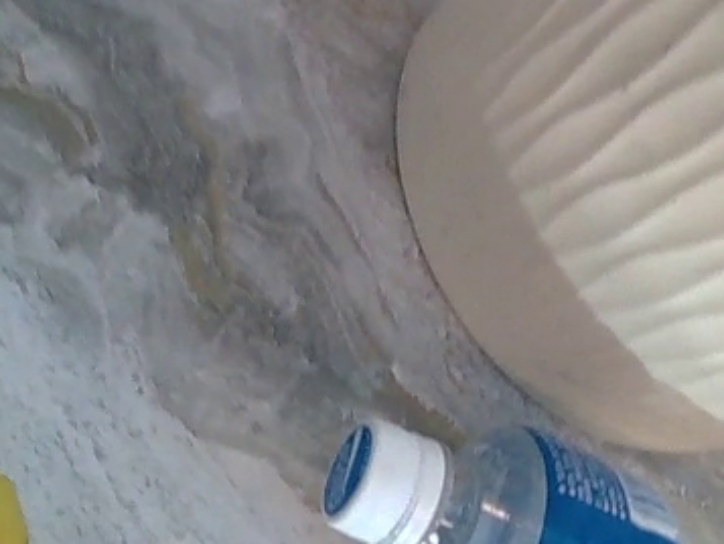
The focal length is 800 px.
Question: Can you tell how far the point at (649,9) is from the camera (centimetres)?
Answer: 17.0 centimetres

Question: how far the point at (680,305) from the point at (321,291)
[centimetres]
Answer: 11.3 centimetres

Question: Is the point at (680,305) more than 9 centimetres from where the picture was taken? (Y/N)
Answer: Y

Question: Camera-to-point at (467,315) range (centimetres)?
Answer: 26.9 centimetres

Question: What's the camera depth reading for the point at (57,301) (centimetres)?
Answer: 22.3 centimetres

